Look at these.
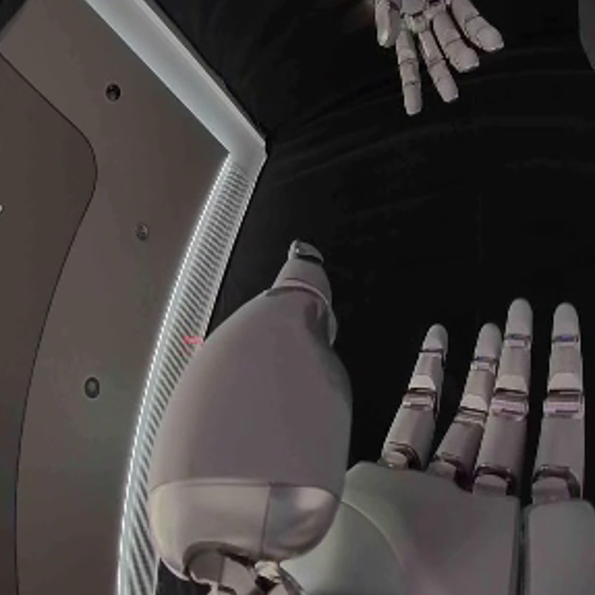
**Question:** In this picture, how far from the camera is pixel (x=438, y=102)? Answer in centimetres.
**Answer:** The depth is 84 cm.

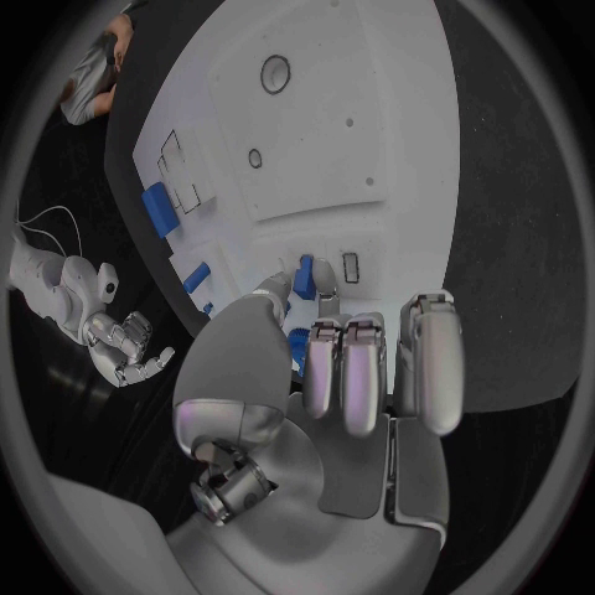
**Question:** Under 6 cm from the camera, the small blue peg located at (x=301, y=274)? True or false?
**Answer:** false

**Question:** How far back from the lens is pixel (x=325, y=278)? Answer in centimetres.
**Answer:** It's about 12 cm away.

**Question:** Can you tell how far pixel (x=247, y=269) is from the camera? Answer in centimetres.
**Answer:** Maybe 19 cm.

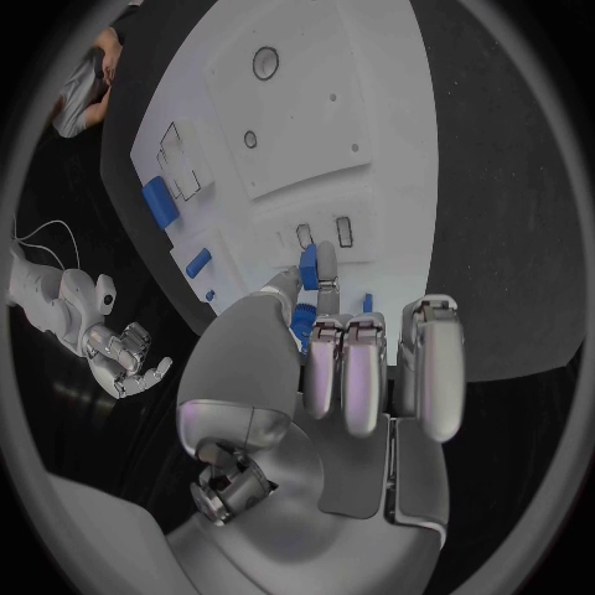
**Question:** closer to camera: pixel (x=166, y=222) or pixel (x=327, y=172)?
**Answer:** It's pixel (x=327, y=172).

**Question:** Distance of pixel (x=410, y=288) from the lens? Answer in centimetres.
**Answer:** Estimated at 14 cm.

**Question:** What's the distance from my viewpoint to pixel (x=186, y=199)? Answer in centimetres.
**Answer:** Estimated at 15 cm.

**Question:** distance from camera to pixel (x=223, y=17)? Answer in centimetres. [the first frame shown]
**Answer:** I'd say 111 cm.

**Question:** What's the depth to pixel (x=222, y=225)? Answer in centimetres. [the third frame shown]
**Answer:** Its depth is about 18 cm.

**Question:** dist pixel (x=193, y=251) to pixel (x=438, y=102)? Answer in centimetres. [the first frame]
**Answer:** Around 120 cm.

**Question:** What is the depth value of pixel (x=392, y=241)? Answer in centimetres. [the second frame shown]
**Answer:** About 10 cm from the camera.

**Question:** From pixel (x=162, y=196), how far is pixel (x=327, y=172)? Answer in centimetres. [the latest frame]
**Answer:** Around 21 cm.

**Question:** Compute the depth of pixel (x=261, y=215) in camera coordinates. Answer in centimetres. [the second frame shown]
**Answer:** Its depth is about 13 cm.

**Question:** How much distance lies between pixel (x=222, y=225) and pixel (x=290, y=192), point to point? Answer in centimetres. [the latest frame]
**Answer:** Somewhere around 10 cm.

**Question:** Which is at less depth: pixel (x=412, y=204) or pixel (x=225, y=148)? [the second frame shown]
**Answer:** Should be pixel (x=412, y=204).

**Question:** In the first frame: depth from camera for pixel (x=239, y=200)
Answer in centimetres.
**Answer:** It's about 148 cm away.

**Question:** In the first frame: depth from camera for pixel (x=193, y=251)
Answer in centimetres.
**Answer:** That's 136 cm.

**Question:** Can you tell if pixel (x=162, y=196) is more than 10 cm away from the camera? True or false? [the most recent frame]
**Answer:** true

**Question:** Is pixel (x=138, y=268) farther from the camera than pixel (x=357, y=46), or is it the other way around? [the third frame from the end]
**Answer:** Pixel (x=138, y=268).

